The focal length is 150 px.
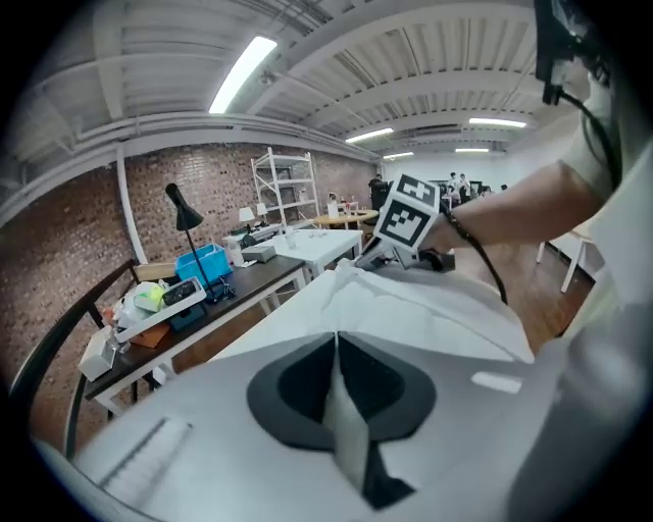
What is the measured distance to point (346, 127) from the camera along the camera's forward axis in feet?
11.875

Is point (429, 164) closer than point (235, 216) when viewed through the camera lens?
No

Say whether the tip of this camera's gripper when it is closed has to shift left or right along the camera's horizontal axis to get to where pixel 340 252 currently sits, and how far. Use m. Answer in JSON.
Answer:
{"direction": "right", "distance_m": 0.055}

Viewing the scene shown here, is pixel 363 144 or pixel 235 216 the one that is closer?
pixel 235 216

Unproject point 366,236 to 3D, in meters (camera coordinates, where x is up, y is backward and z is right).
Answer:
(0.526, -3.554, 0.849)

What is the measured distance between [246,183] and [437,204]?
3.128 m

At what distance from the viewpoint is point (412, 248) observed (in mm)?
193

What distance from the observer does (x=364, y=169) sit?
578.7 cm

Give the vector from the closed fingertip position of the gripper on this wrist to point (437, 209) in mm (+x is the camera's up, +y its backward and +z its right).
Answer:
(109, -42, 114)

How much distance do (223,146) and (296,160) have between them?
4.372 ft

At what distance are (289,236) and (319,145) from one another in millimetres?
3985

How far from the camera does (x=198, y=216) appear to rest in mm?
566

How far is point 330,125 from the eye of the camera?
10.936 ft

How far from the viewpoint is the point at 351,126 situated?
3.589 metres

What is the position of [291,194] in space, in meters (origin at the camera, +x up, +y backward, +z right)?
(1.452, -3.287, -0.887)

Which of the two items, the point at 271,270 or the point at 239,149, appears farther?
the point at 239,149

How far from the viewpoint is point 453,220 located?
7.11 inches

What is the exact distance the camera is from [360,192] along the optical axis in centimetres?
570.7

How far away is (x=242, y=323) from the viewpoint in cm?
144.7

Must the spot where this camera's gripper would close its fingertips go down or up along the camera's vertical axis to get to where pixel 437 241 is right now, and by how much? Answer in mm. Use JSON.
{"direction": "up", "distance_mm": 79}

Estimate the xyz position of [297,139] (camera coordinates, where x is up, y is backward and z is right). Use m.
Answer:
(2.841, -3.102, -0.789)

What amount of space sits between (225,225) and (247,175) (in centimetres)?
100.7

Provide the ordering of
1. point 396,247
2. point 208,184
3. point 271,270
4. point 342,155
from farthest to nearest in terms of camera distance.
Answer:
1. point 342,155
2. point 208,184
3. point 271,270
4. point 396,247

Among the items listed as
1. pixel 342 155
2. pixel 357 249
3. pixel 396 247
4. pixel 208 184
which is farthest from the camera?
pixel 342 155

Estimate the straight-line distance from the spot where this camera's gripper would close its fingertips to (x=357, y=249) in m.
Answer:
1.137

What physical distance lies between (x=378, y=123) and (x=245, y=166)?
12.021 feet

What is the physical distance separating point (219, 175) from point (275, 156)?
39.24 inches
